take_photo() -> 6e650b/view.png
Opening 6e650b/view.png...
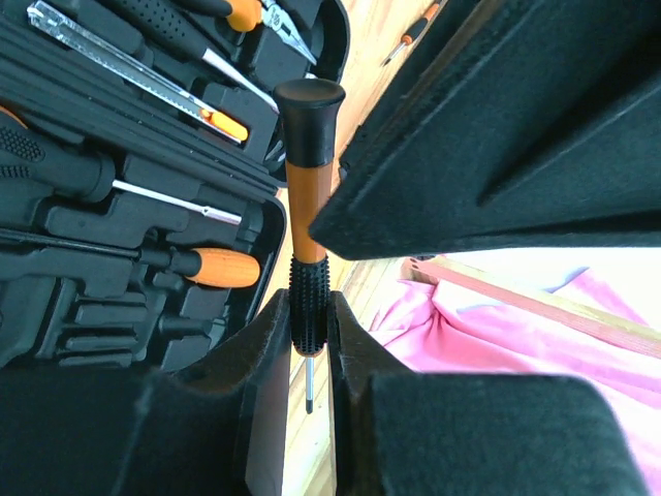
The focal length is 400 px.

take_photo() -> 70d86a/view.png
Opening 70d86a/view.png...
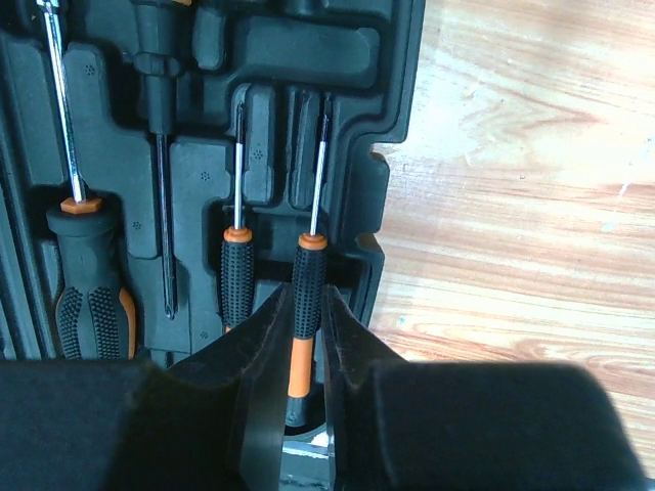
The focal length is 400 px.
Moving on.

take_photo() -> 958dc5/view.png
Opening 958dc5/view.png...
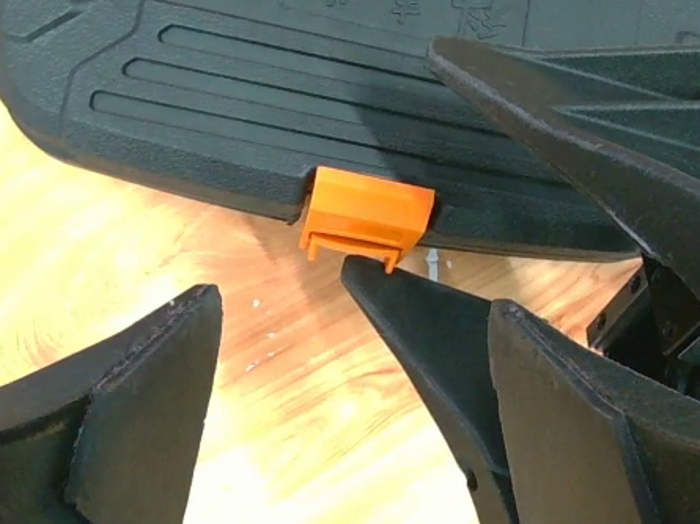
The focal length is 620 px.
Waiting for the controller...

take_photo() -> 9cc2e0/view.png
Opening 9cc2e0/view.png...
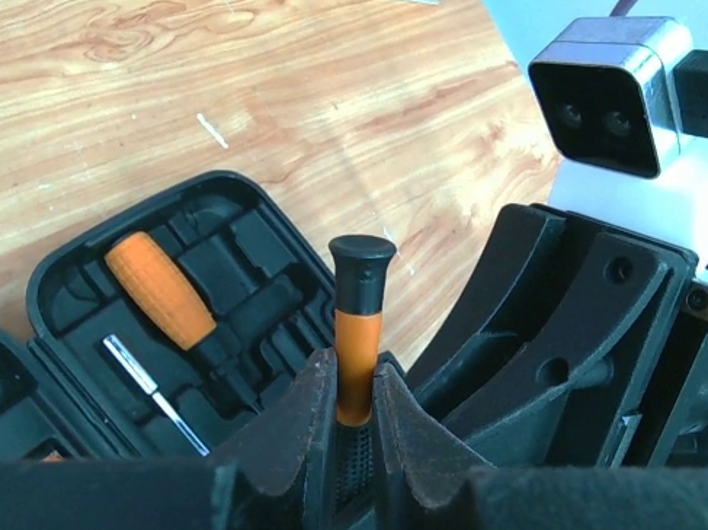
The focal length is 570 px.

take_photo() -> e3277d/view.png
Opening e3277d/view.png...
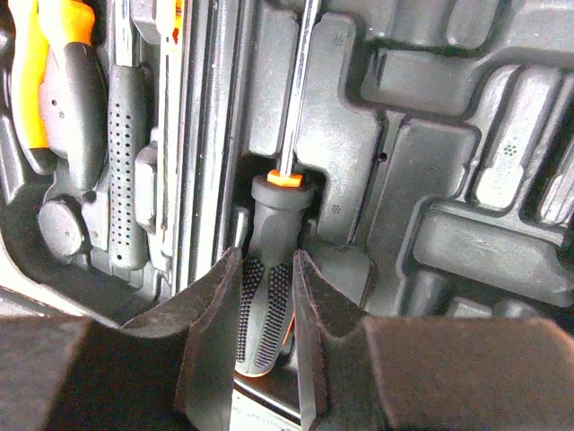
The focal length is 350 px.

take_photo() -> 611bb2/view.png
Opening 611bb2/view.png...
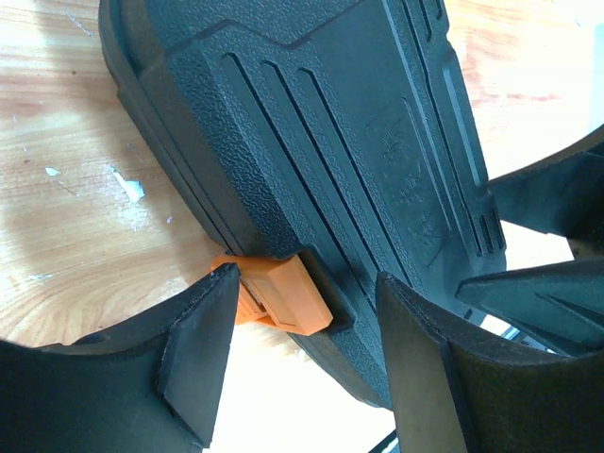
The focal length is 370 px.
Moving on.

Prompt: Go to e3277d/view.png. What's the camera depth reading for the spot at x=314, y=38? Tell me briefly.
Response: Roughly 11.5cm.

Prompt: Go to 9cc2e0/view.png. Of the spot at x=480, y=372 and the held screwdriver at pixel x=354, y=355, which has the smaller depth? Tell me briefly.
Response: The held screwdriver at pixel x=354, y=355 is in front.

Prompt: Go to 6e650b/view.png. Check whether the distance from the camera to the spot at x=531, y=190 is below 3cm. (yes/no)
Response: no

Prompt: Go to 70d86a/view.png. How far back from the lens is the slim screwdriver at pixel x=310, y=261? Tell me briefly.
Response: It's about 15.4cm away.

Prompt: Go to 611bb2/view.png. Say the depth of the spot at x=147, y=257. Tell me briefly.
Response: 16.1cm or so.

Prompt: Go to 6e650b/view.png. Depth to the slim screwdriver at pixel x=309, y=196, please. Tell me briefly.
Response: Around 10.1cm.

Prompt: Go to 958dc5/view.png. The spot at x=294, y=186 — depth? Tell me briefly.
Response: Roughly 18.6cm.

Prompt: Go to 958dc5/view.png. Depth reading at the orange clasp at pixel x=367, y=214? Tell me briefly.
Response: Roughly 19.2cm from the viewpoint.

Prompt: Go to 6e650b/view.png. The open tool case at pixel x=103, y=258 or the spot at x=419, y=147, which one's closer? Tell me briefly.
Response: I'd say the spot at x=419, y=147.

